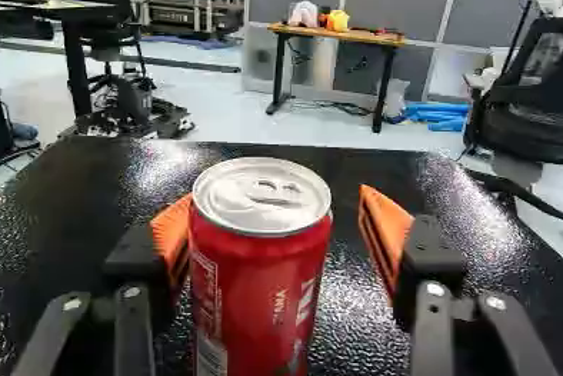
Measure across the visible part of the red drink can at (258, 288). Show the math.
True size ≈ 5.4 cm
Opposite edges: (192, 288), (319, 288)
Apparent size = 319 − 192 = 127 px
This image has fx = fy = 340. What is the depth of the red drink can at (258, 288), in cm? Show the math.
Depth = focal length × true size / apparent size = 340 × 5.4 / 127 = 14.5 cm
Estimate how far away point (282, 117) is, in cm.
279.4
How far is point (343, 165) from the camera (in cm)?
39.3
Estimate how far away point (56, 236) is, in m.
0.257
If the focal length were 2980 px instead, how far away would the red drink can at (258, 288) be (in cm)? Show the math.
Depth = focal length × true size / apparent size = 2980 × 5.4 / 127 = 126.7 cm
